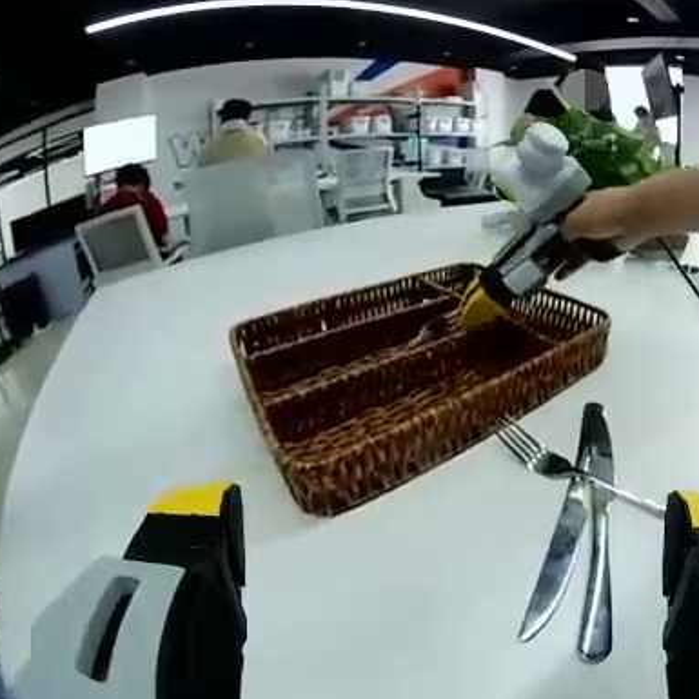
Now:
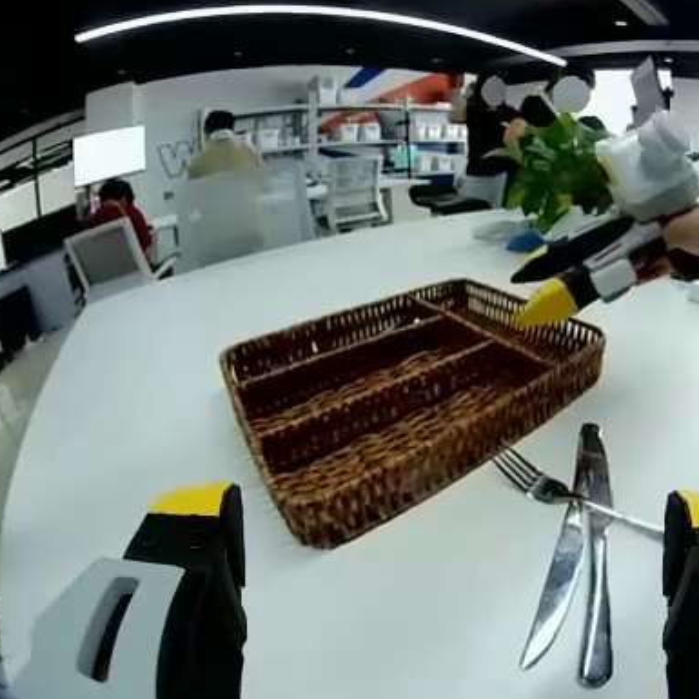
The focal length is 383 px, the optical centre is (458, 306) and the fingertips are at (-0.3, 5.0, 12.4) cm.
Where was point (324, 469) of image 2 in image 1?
[329, 440]
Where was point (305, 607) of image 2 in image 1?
[306, 573]
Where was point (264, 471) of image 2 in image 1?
[269, 436]
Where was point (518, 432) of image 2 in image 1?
[522, 409]
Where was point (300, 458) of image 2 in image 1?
[306, 428]
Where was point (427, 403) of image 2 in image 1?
[433, 379]
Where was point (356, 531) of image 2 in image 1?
[360, 498]
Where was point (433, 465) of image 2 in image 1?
[437, 436]
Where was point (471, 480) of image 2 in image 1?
[475, 452]
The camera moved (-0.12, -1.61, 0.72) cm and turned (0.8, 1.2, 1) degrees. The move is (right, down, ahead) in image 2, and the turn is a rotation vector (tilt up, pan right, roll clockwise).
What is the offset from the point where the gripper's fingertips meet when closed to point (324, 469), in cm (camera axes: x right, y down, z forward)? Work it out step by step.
Same point in image 1: (329, 440)
Lens distortion: too large to triangulate
Depth ≈ 27.4 cm
Right of the camera ≈ -10.8 cm
Down from the camera ≈ 13.0 cm
From the fingertips = (right, down, depth) - fingertips = (-10.8, 13.0, 27.4) - (-0.3, 5.0, 12.4) = (-10.5, 8.0, 15.0) cm
Between the fingers? no
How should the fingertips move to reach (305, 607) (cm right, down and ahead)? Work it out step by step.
Same point in image 1: (306, 573)
Lens distortion: too large to triangulate
Depth ≈ 16.7 cm
Right of the camera ≈ -9.4 cm
Down from the camera ≈ 18.5 cm
From the fingertips = (right, down, depth) - fingertips = (-9.4, 18.5, 16.7) - (-0.3, 5.0, 12.4) = (-9.1, 13.5, 4.3) cm
Between the fingers? no
